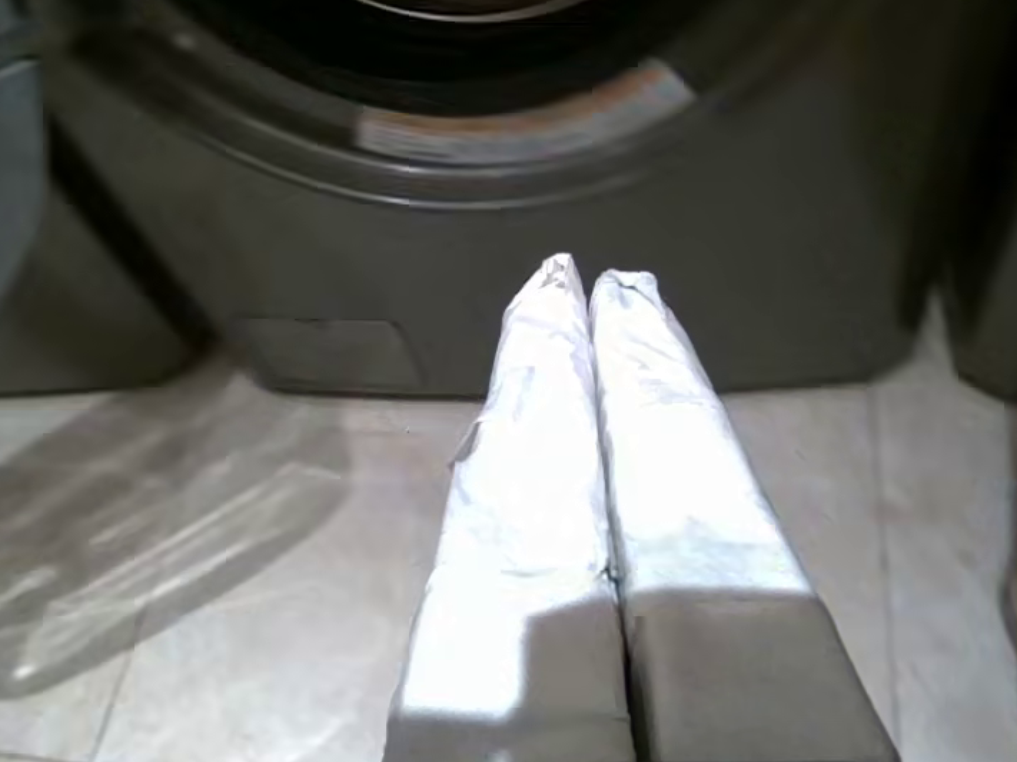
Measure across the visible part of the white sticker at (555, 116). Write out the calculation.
Real size ≈ 24.2 cm
Edges: (365, 149), (693, 93)
Size in the image = √((693 − 365)² + (149 − 93)²) = 333 px
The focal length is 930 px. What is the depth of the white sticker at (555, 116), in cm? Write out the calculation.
Depth = focal length × real size ÷ size in the image = 930 × 24.2 ÷ 333 = 67.6 cm
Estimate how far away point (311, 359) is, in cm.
91.8
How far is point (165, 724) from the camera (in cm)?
82.2
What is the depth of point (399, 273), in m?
0.777
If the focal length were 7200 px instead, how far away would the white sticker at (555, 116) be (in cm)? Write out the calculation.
Depth = focal length × real size ÷ size in the image = 7200 × 24.2 ÷ 333 = 523.2 cm
